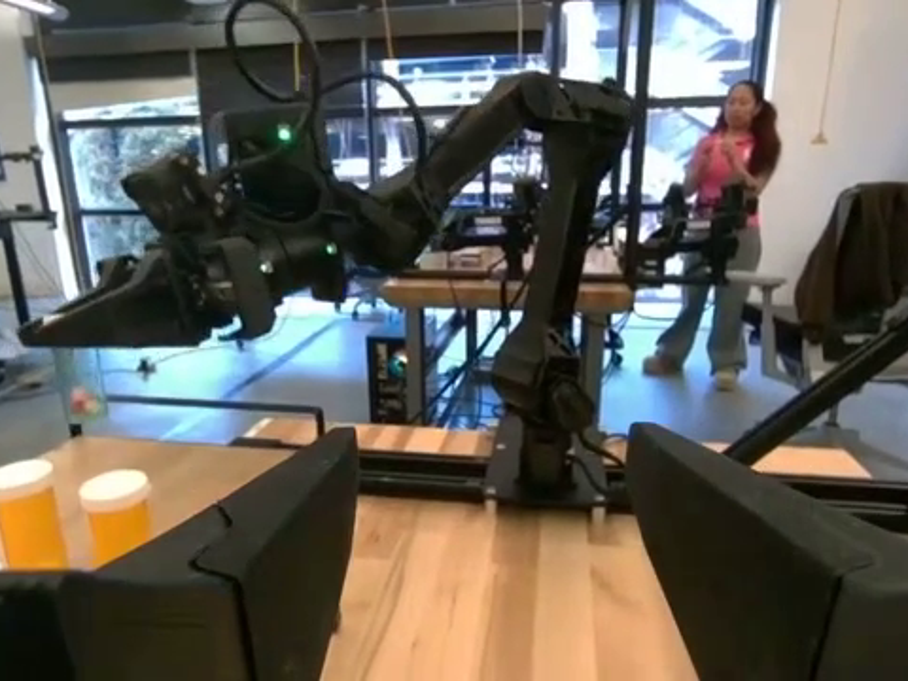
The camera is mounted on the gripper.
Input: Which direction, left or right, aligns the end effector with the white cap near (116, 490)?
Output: left
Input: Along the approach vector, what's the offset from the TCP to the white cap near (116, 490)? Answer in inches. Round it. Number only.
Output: 5
